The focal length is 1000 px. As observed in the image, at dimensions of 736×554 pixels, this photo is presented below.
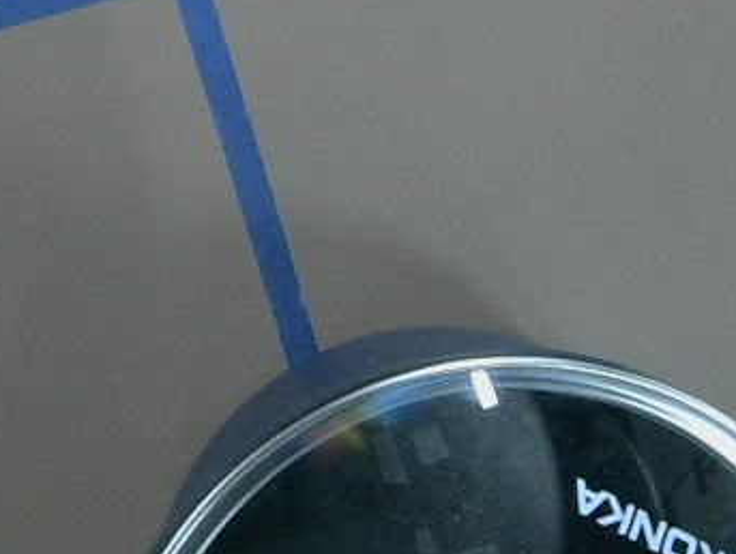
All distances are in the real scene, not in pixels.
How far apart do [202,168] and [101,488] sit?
0.320 feet

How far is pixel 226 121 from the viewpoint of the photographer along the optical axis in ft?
0.941

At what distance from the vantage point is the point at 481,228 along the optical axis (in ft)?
0.979

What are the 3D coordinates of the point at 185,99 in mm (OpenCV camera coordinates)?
(-52, -51, 285)

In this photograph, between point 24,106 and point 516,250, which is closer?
point 24,106

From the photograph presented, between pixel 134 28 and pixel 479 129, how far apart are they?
104 millimetres

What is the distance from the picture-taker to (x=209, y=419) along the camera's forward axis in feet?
0.961

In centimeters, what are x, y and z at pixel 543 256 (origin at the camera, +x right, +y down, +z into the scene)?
(5.3, -0.6, 30.1)

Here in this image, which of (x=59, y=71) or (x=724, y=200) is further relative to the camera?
(x=724, y=200)

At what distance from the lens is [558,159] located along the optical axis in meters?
0.299

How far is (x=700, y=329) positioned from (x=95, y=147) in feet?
0.623

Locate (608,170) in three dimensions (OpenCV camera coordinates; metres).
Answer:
(0.073, -0.032, 0.302)

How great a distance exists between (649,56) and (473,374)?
0.137m

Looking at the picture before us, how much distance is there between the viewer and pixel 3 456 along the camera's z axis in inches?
11.29

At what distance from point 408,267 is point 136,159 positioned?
0.085 metres

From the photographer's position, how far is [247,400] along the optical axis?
284 mm

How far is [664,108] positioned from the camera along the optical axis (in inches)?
11.89

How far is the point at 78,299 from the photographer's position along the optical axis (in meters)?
0.286

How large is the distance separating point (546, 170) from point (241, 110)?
92 mm

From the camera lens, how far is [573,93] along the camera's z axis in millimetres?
298
